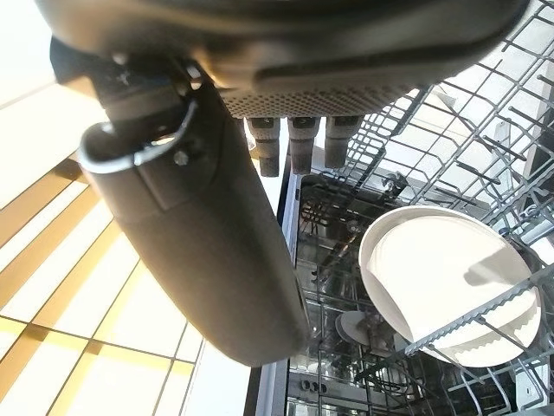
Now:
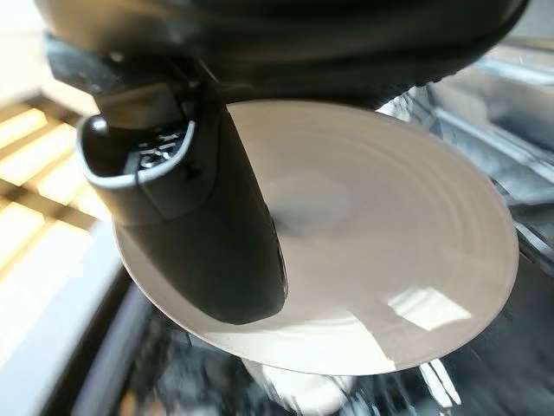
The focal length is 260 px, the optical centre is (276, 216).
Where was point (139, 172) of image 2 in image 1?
moved
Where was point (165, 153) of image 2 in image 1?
moved
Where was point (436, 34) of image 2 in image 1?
on the gripper
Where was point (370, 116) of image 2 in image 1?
moved
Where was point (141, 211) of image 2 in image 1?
on the gripper
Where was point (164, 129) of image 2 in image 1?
on the gripper
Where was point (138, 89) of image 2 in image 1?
on the gripper
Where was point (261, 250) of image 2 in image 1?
on the gripper
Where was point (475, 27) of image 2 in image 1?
on the gripper
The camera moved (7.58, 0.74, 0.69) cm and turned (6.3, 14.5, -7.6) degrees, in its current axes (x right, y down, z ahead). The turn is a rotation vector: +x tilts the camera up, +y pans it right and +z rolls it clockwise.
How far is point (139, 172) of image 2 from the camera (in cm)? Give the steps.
Same point in image 1: it moved, so can't triangulate
Depth ≈ 4.8 cm
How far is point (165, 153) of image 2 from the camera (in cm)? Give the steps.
Same point in image 1: it moved, so can't triangulate
Depth ≈ 4.7 cm
